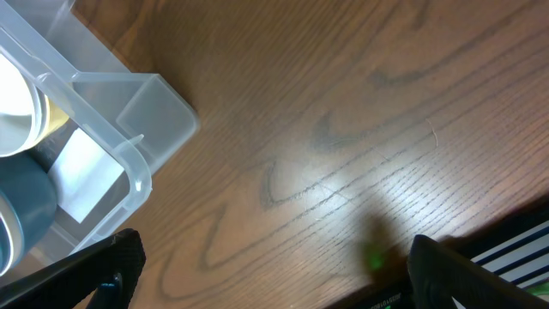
Operator: I'd like the distance from the camera to the spot at column 481, row 256.
Robot: 27.4 cm
Operator: Please determine how far apart the container at column 129, row 112 and the blue bowl at column 17, row 214 are.
Robot: 15.0 cm
Operator: How far into the scene is the container at column 129, row 112, counting from the camera?
Robot: 29.7 cm
Operator: Work out how far the spot at column 237, row 225 is from the spot at column 481, row 256.
Robot: 25.7 cm
